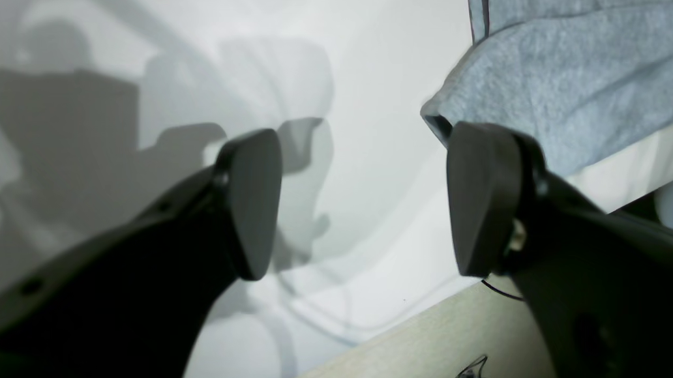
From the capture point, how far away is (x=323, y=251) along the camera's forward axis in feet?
0.72

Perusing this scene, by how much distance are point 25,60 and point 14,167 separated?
4.4cm

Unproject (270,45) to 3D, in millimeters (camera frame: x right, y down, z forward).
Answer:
(-30, -67, 167)

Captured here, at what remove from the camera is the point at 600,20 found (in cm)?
23.9

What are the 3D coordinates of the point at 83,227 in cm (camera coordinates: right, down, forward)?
(-11.4, 1.7, 17.3)

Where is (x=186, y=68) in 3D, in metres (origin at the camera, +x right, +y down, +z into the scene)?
(-0.065, -0.053, 0.161)

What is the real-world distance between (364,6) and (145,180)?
13.3 centimetres

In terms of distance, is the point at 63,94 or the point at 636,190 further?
the point at 636,190

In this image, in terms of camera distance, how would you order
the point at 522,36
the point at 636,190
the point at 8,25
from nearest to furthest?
the point at 8,25 → the point at 522,36 → the point at 636,190

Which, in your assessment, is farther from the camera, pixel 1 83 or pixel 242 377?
pixel 242 377

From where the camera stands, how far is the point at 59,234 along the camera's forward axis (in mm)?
172

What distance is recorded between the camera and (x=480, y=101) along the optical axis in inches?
8.63

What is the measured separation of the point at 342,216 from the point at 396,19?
11.4cm

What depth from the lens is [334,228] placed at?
216 millimetres

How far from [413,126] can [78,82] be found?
0.16 metres

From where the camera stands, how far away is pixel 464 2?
0.613 feet

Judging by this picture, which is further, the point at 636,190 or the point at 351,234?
the point at 636,190

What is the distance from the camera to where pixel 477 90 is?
0.21 metres

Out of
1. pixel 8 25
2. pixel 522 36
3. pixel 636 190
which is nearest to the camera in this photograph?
pixel 8 25

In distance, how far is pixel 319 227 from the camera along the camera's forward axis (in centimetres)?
21.2

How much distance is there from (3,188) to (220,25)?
0.368 feet

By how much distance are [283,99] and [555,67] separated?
0.649 ft

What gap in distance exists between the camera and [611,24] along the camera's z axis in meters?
0.24
